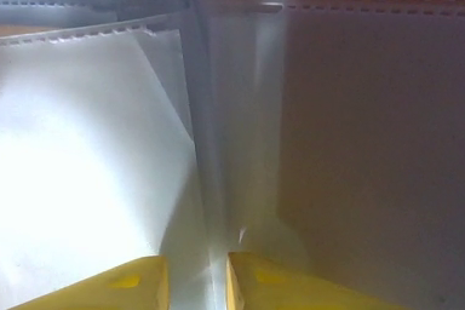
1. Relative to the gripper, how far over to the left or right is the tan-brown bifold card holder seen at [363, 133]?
2.8 centimeters right
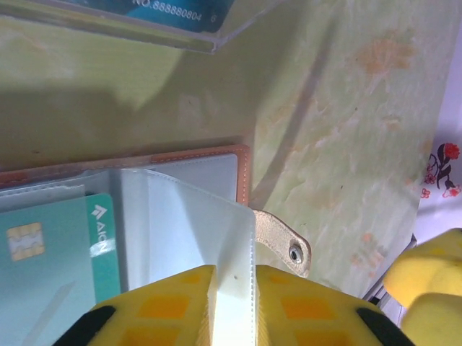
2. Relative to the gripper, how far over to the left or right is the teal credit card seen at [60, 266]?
5.8 centimeters left
